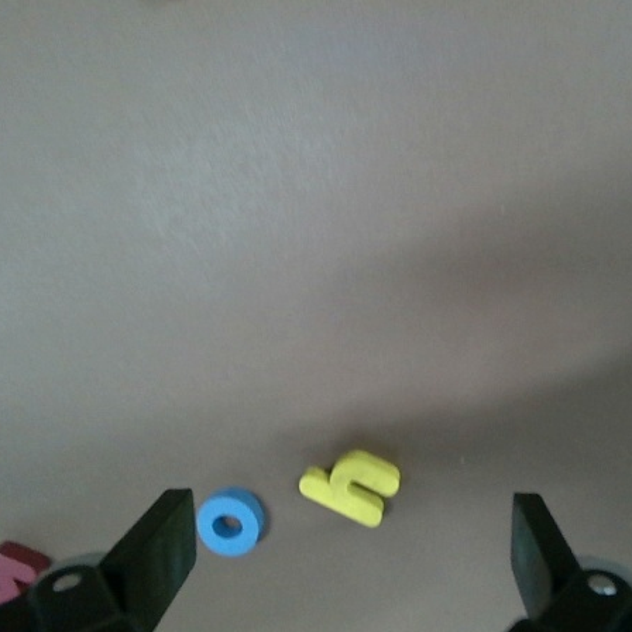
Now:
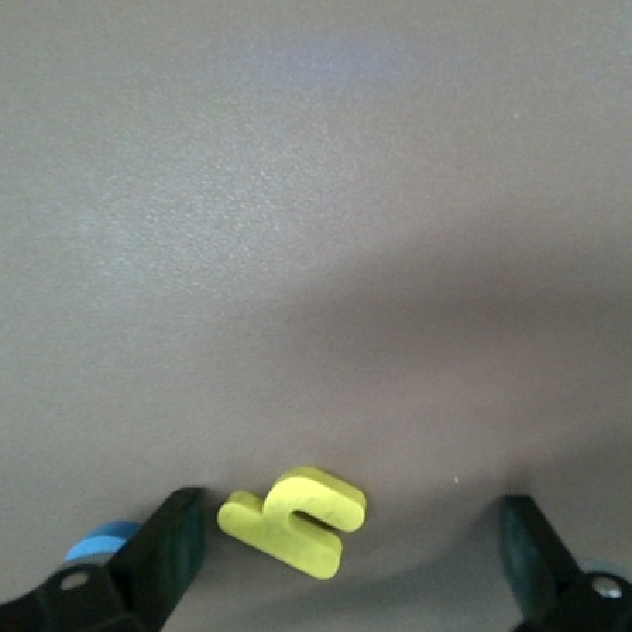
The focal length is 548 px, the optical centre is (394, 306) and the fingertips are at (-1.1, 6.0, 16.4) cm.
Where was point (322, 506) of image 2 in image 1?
[370, 478]
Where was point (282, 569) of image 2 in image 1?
[344, 521]
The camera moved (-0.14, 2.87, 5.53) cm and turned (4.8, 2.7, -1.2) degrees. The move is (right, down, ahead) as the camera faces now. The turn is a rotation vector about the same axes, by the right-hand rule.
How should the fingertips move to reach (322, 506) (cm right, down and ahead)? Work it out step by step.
Same point in image 1: (370, 478)
Lens distortion: small
With the camera's turn undone = (370, 478) rotated by (-4.8, -2.7, 1.2) degrees = (339, 530)
Parallax in y = 530 - 506 = 24 px
Pixels from centre = 530 - 306 = 224 px
Depth = (focal length × move down - pixels from centre × move ahead) / parallax = (548 × 2.87 - 224 × 5.53) / 24 = (1572.76 - 1238.72) / 24 = 334.04 / 24 = 13.9 cm
Right of the camera = (x - centre x) × depth / focal length = (322 - 394) × 13.9 / 548 = -1.8 cm
Down from the camera = (y - centre y) × depth / focal length = (506 - 306) × 13.9 / 548 = 5.1 cm
From the fingertips = (right, down, depth) - fingertips = (-1.8, 5.1, 13.9) - (-1.1, 6.0, 16.4) = (-0.7, -0.9, -2.5) cm
Is that point where the fingertips would close? maybe
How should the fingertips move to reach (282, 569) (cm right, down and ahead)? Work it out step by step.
Same point in image 1: (344, 521)
Lens distortion: small
With the camera's turn undone = (344, 521) rotated by (-4.8, -2.7, 1.2) degrees = (310, 576)
Parallax in x = 310 - 282 = 28 px
Pixels from centre = 310 - 394 = -84 px
Depth = (focal length × move right - pixels from centre × move ahead) / parallax = (548 × (-0.14) - (-84) × 5.53) / 28 = (-76.72 - (-464.52)) / 28 = 387.8 / 28 = 13.8 cm
Right of the camera = (x - centre x) × depth / focal length = (282 - 394) × 13.8 / 548 = -2.8 cm
Down from the camera = (y - centre y) × depth / focal length = (569 - 306) × 13.8 / 548 = 6.6 cm
From the fingertips = (right, down, depth) - fingertips = (-2.8, 6.6, 13.8) - (-1.1, 6.0, 16.4) = (-1.7, 0.6, -2.6) cm
Is that point where the fingertips would close? maybe
